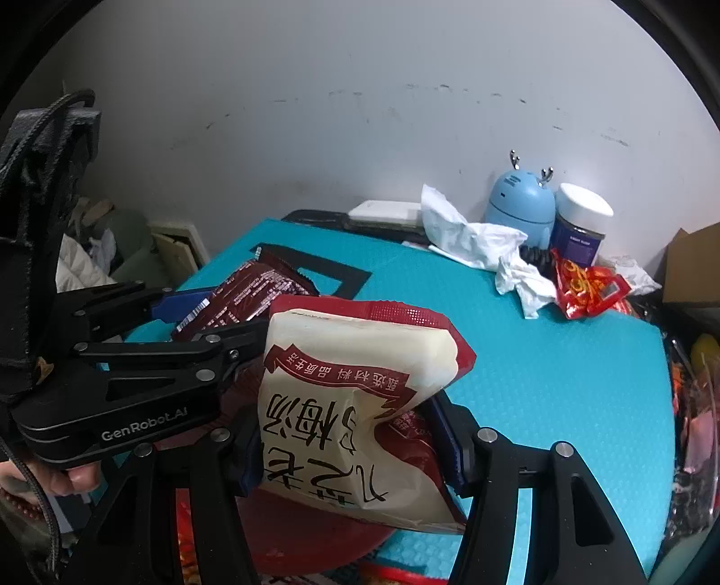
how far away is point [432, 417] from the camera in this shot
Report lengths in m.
about 0.088 meters
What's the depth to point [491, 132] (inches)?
about 9.9 inches
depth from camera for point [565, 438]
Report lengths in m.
about 0.142 meters
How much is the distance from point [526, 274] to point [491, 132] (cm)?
about 18.0 centimeters
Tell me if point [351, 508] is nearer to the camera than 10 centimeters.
yes
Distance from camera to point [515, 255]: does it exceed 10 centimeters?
yes
